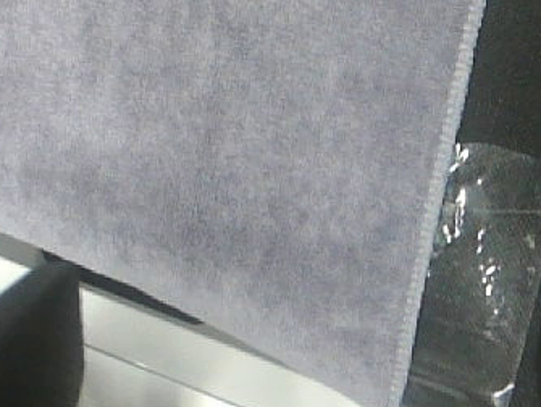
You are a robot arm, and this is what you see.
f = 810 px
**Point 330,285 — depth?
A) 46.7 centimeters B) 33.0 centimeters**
B

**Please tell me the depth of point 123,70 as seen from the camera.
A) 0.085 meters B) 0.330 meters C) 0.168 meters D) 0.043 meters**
B

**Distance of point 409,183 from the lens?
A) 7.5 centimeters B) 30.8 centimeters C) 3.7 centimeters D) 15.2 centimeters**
B

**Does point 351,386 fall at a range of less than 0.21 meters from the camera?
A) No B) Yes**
A

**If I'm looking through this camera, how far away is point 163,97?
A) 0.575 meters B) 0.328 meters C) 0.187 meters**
B

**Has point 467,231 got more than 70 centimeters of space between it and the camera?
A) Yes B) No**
B

